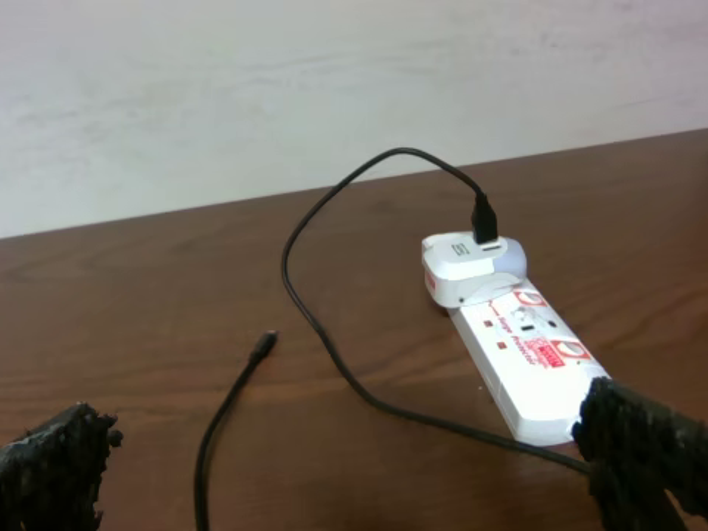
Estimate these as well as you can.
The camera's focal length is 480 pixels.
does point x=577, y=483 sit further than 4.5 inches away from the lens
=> Yep
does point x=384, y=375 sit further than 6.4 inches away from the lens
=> Yep
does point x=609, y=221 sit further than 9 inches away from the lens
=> Yep
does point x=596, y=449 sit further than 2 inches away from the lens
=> Yep
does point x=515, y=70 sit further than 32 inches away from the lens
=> Nope
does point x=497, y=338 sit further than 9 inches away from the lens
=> Yep
